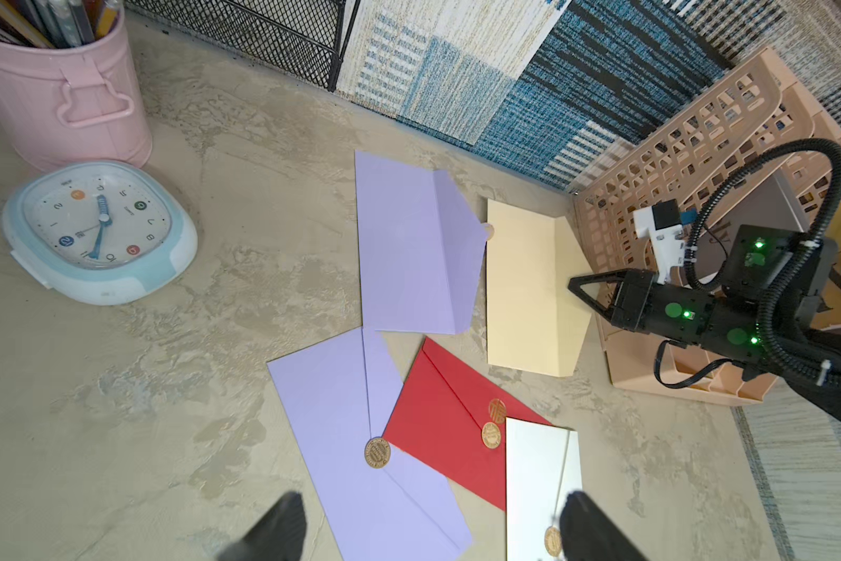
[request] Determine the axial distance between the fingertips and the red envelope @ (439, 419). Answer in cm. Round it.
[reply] 21 cm along the approach axis.
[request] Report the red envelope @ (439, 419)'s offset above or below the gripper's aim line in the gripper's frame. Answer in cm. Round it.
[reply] The TCP, moving up or down in the gripper frame to center on the red envelope @ (439, 419), needs to go 17 cm down.
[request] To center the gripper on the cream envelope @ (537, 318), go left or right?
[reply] The cream envelope @ (537, 318)? right.
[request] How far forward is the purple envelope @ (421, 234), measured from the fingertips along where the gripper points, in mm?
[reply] Around 362 mm forward.
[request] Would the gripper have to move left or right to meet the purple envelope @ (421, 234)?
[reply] left
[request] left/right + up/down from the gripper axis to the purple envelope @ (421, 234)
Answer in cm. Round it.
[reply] The gripper should go 2 cm left and 3 cm down.
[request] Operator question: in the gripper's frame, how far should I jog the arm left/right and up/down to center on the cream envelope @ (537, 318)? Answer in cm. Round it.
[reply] To center the cream envelope @ (537, 318) on the tool axis, the gripper moves 13 cm right and 14 cm down.
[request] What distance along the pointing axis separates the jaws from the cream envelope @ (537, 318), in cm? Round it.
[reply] 36 cm ahead.
